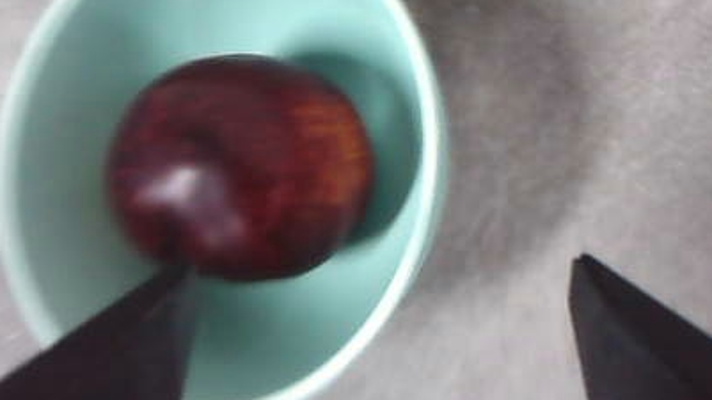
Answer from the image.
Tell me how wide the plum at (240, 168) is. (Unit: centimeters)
6.4 cm
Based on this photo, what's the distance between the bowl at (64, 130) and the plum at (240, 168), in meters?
0.057 m
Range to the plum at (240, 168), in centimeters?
18.3 cm
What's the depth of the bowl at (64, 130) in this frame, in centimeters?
20.9 cm
